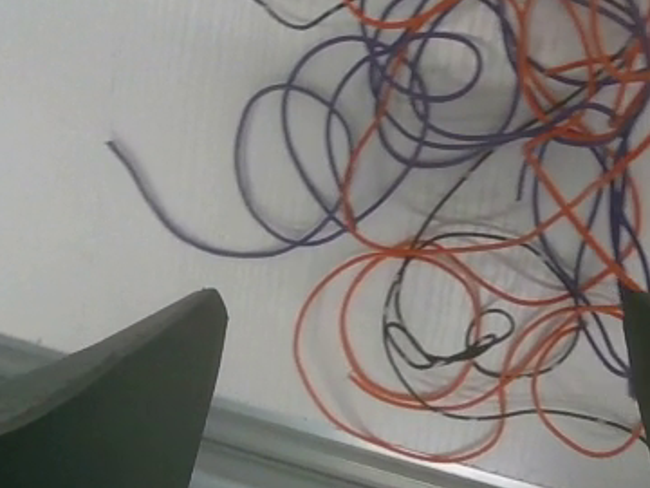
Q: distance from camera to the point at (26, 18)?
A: 29.0 centimeters
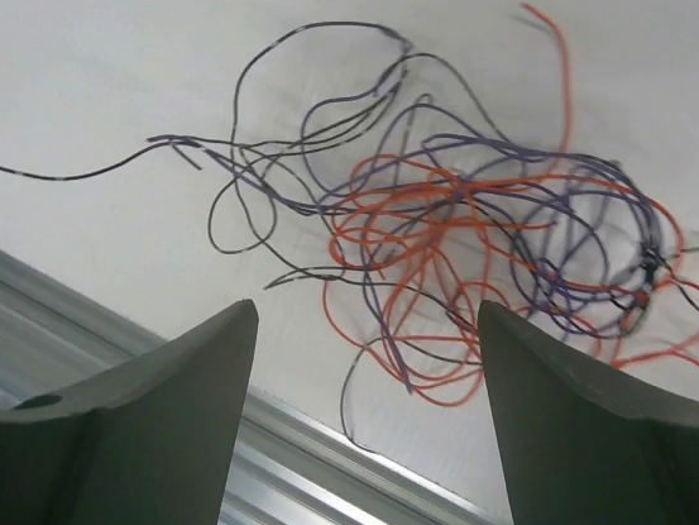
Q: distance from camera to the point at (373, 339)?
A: 29.5 centimeters
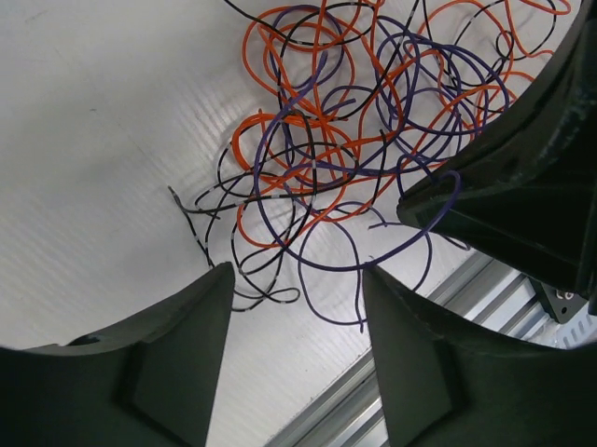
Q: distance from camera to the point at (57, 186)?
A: 18.4 centimeters
